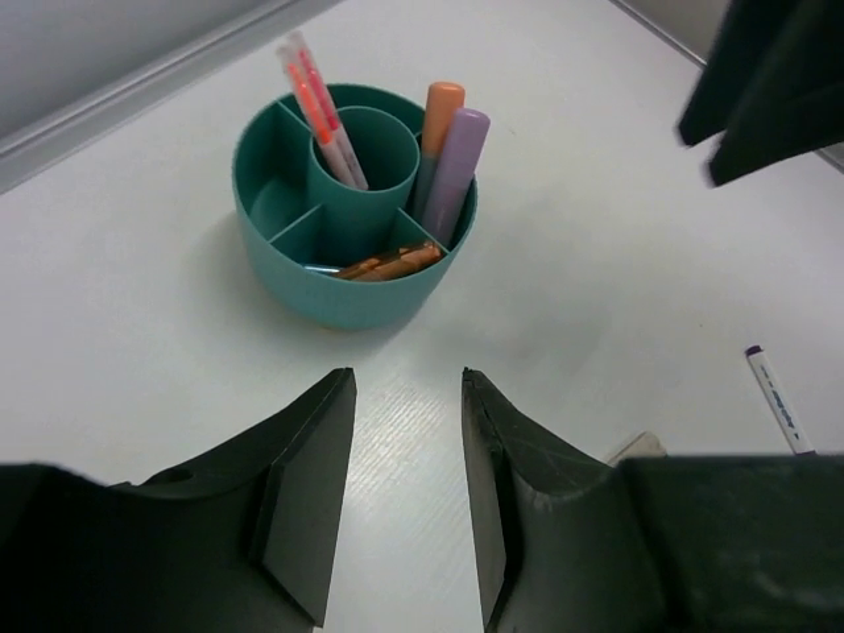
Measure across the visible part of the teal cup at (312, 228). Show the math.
Physical size ≈ 12.0 cm
Opposite edges: (255, 269), (418, 155)
Size in the image = sqrt((418 - 255)^2 + (269 - 155)^2) = 199 px
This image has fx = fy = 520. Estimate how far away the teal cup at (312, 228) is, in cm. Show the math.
Distance = focal length * physical size / size in the image = 520 * 12.0 / 199 = 31.4 cm
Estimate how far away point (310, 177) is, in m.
0.293
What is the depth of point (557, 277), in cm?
43.3
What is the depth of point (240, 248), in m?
0.379
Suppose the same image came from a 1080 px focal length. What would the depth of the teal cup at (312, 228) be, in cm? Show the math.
Distance = focal length * physical size / size in the image = 1080 * 12.0 / 199 = 65.1 cm
